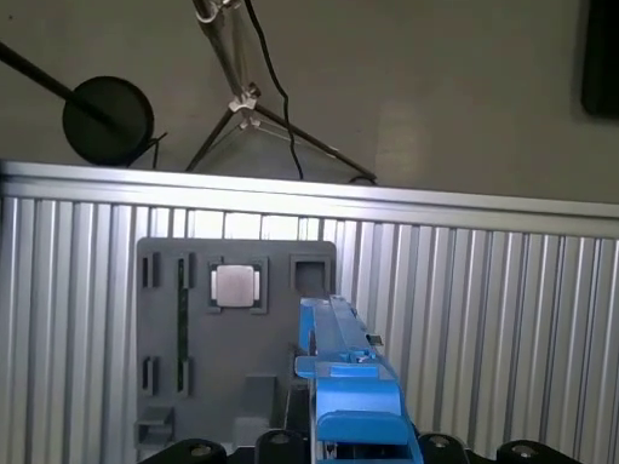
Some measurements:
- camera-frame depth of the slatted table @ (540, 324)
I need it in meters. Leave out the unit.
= 0.520
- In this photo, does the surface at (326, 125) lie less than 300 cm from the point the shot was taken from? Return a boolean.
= True
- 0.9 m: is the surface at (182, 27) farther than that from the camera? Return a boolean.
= True
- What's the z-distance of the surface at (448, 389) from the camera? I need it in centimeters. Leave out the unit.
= 51.1
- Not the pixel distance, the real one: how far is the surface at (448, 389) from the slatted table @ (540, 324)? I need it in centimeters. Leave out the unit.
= 12.3
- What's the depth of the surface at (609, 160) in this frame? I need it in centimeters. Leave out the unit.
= 139.3
